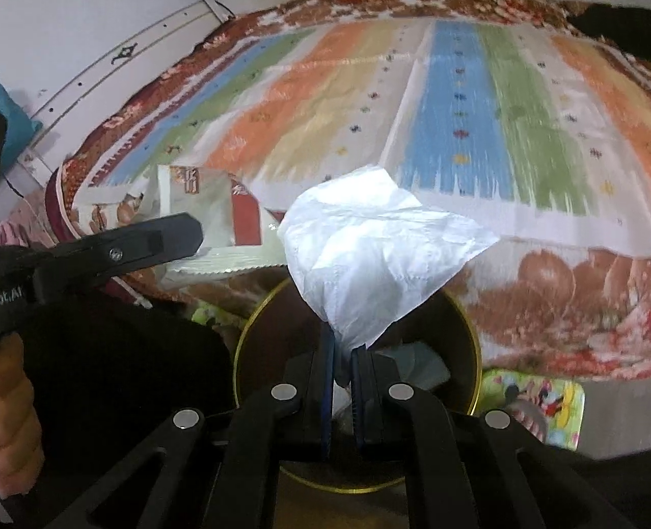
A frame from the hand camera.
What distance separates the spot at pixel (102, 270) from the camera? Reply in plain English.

9.3 cm or so.

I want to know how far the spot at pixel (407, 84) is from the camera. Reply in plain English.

The camera is 45.4 cm from the spot at pixel (407, 84).

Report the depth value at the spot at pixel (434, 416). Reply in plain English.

About 6.7 cm from the camera.

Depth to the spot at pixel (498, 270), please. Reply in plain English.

I'd say 27.9 cm.

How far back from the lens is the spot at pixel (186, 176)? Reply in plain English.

13.0 cm or so.

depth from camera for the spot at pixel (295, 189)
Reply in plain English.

Depth: 35.4 cm.

